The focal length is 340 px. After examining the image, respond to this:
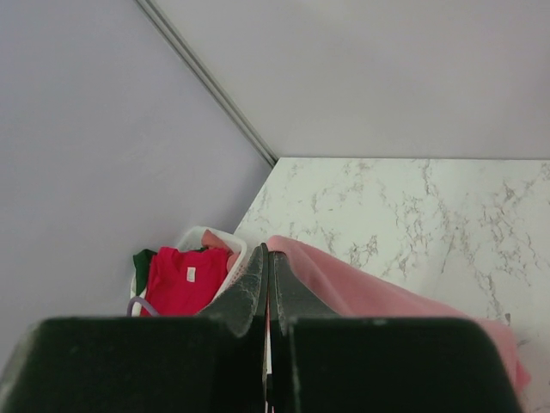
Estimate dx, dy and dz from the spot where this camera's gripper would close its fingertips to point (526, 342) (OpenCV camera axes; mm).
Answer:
(369, 174, 333)

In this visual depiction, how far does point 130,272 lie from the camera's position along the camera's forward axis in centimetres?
85.8

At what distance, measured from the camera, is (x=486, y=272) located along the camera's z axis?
1.853 feet

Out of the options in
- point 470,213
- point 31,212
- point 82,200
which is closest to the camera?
point 470,213

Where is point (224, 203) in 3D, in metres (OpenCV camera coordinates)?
(-0.150, -0.012, 1.041)

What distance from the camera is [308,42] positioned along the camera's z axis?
2.201 ft

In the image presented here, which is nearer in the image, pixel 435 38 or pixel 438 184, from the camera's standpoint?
pixel 435 38

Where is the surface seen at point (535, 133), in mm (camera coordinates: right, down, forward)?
(467, -131, 592)

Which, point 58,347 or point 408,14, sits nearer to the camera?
point 58,347

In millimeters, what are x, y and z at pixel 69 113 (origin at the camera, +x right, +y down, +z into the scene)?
(-440, -203, 717)

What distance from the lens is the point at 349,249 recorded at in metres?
0.747

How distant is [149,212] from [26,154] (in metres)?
0.295

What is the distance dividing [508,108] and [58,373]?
2.363 feet

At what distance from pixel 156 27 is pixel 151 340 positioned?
3.120 feet

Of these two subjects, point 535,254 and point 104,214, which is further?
point 104,214

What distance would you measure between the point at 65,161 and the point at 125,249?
249 millimetres

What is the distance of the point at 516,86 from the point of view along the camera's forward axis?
53.9 cm

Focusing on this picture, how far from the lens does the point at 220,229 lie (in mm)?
1043

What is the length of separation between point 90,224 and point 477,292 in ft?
2.636

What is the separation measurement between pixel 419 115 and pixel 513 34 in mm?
219

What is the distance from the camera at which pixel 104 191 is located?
78.9 centimetres

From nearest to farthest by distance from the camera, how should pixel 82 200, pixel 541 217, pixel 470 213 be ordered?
pixel 541 217
pixel 470 213
pixel 82 200

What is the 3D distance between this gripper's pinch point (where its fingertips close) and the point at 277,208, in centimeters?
81.7

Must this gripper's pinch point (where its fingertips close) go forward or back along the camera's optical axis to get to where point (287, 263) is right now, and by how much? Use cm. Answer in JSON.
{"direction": "back", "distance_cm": 2.8}

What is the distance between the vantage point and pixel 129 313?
828 millimetres

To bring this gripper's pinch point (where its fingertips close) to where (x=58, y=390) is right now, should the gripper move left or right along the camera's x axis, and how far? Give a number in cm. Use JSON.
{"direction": "left", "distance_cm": 1.7}

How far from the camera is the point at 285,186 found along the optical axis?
1.005 metres
